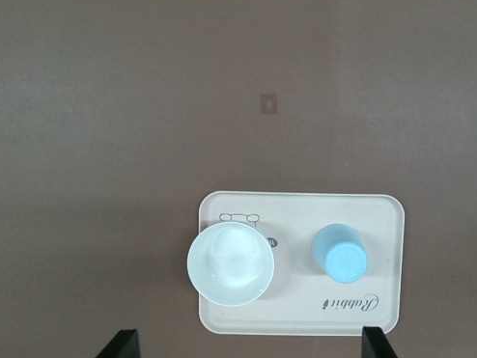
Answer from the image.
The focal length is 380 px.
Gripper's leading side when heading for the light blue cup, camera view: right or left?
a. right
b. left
a
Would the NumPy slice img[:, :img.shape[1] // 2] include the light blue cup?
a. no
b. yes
a
